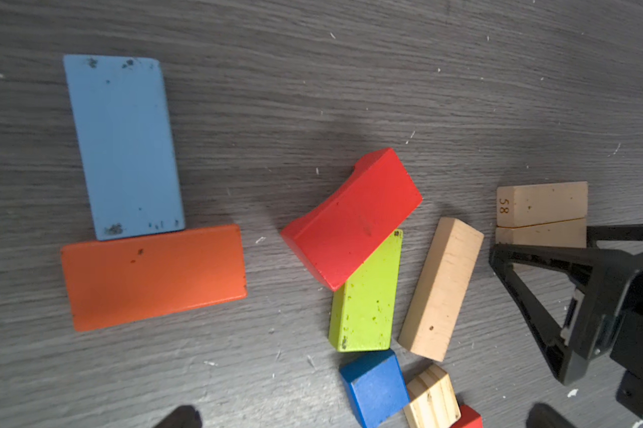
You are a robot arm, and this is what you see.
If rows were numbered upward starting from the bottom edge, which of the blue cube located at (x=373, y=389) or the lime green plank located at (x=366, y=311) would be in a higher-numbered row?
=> the lime green plank
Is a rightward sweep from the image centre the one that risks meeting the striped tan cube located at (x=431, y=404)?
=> yes
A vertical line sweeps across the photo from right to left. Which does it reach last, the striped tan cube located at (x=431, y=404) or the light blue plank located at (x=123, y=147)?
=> the light blue plank
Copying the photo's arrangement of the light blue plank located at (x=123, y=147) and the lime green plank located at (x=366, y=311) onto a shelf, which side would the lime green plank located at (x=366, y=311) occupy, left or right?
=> right
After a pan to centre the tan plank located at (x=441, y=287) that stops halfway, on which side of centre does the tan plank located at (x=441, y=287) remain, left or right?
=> right
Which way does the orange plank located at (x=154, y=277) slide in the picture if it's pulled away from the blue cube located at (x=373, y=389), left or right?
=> left
